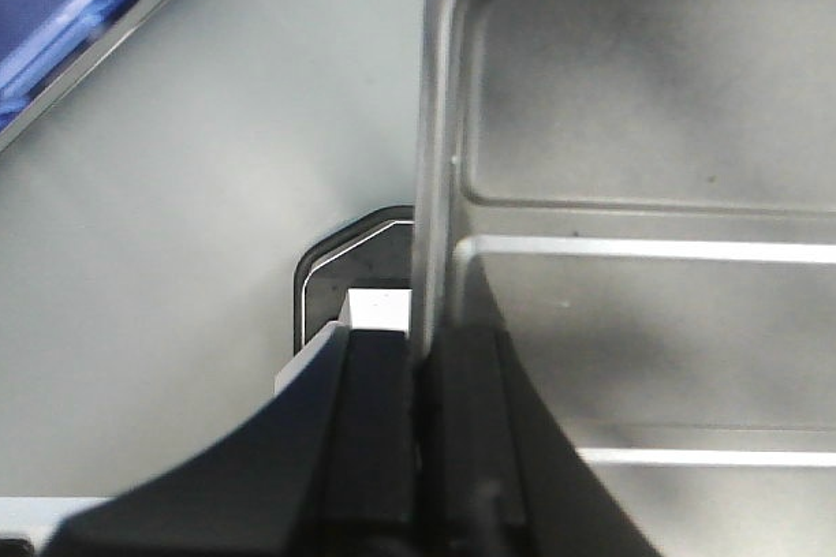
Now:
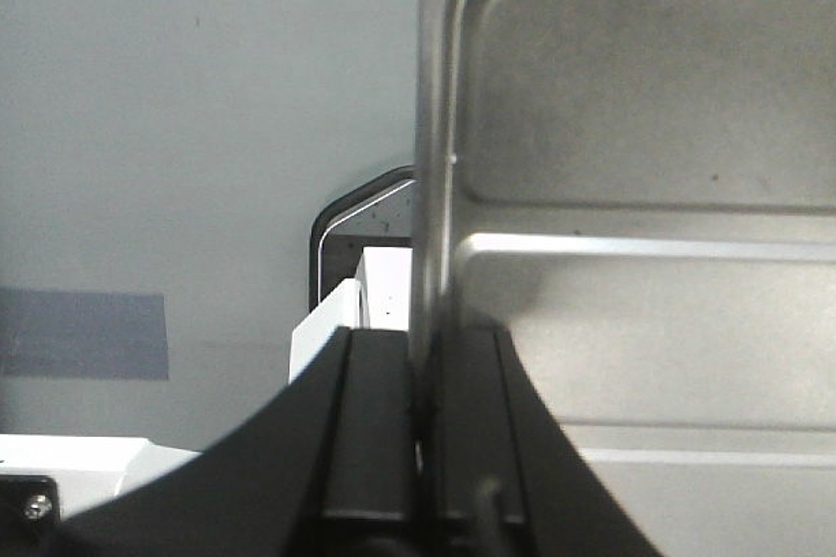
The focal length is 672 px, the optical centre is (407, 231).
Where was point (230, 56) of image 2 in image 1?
[198, 110]
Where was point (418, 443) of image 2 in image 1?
on the gripper
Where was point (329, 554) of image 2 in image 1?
on the gripper
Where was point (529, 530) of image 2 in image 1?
on the gripper
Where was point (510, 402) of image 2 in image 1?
on the gripper
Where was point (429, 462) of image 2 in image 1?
on the gripper
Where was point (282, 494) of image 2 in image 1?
on the gripper
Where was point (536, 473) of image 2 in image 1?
on the gripper
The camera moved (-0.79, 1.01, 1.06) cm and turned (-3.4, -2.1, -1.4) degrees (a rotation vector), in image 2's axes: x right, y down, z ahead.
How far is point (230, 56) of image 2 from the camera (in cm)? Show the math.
In image 1: (198, 110)
Lens distortion: small
With the camera's turn undone = (198, 110) rotated by (3.4, 2.1, 1.4) degrees = (226, 65)
Disparity in y = 65 - 56 = 9 px, too small to triangulate
Depth by eye ≈ 92.0 cm
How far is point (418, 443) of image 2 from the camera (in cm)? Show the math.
In image 1: it moves with the camera, so can't triangulate
Depth by eye ≈ 9.5 cm
